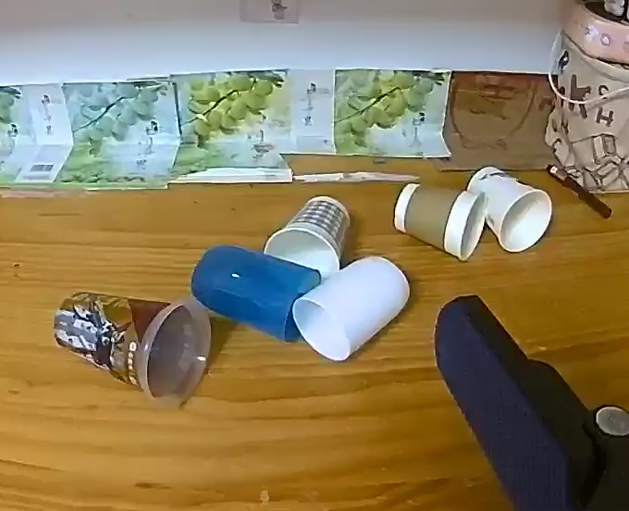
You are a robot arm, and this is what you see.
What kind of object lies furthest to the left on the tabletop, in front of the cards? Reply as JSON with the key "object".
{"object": "cup"}
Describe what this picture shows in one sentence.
Several cups lie on their sides on a wooden surface, with green fruit-printed cards along the wall behind them and a dark gripper finger at the lower right.
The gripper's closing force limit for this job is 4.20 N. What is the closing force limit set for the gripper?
4.20 N
i need the depth for the blue cup @ (x=252, y=289)
Roughly is fine. Tell me briefly.
19 inches.
Where along the depth axis is the white paper cup @ (x=511, y=206), counting from the camera? Roughly is fine. Tell me briefly.
The white paper cup @ (x=511, y=206) sits about 22 inches away.
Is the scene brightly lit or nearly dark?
Brightly lit
Can you tell me whether the wooden desk @ (x=294, y=458) or the brown paper cup @ (x=439, y=218) is closer to the camera? Tell me briefly.
The wooden desk is nearer.
From this vantage point, how far off is the checked paper cup @ (x=308, y=231)? Roughly is fine. Tell me briefly.
Maybe 21 inches.
